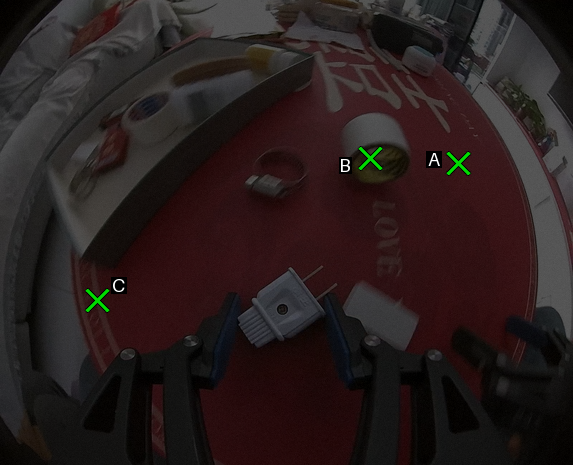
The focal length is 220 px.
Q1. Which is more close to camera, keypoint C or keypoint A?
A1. In this photo, of keypoint C and keypoint A, the one closer to the camera is keypoint C.

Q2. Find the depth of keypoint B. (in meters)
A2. Seen from the camera, keypoint B lies at a depth of 0.144 metres.

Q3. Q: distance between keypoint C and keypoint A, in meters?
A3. The vector from keypoint C to keypoint A has a length of 0.369 metres.

